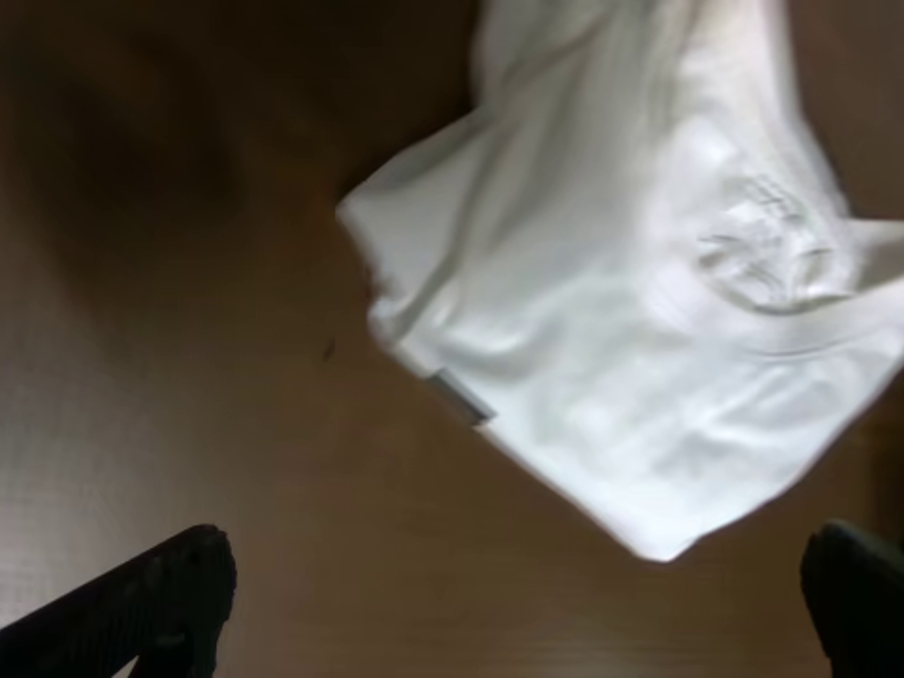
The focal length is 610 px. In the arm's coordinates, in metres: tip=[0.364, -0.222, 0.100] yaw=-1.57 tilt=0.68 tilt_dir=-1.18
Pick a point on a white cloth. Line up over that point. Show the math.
White cloth: at (639, 283)
Where the gripper would land: (295, 386)
Offset right in the image ≈ 0.101 m
Offset up in the image ≈ 0.029 m
Image right, in the arm's axes = (cos(yaw), sin(yaw)) = (cos(-1.57), sin(-1.57)) = (0.001, -1.000)
Image up, in the arm's axes = (-sin(yaw), cos(yaw)) = (1.000, 0.001)
Move = offset right × image right + offset up × image up = 0.101 × (0.001, -1.000) + 0.029 × (1.000, 0.001) = (0.029, -0.101) m
Goal = tip + move = (0.364, -0.222) + (0.029, -0.101) = (0.393, -0.323) m
Length of the move = √(0.029² + (-0.101)²) = 0.105 m
Lined up before moving (within 0.02 m)? 0.105 ≥ 0.02, so no
